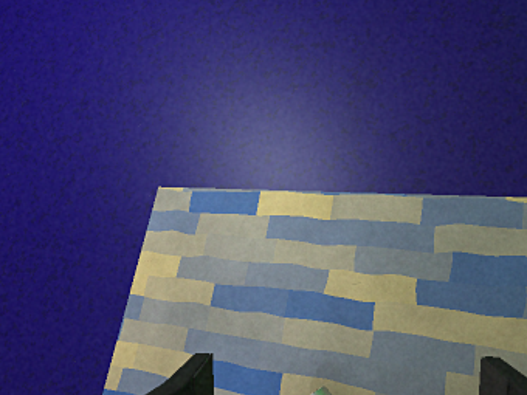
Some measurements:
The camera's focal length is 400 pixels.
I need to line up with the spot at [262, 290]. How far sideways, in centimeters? My estimate is 5.4 centimeters left.
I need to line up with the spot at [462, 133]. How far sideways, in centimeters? My estimate is 9.4 centimeters right.
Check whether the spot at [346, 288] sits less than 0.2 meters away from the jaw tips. Yes
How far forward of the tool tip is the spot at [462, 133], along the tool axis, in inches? 6.2 inches.
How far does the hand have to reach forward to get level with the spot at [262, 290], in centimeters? Something like 15.5 centimeters.
